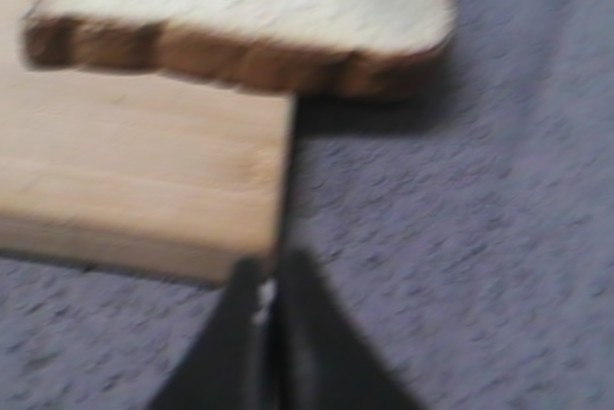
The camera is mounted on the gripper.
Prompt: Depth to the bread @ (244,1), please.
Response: 10.5 inches

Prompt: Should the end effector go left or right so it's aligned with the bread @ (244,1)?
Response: Left

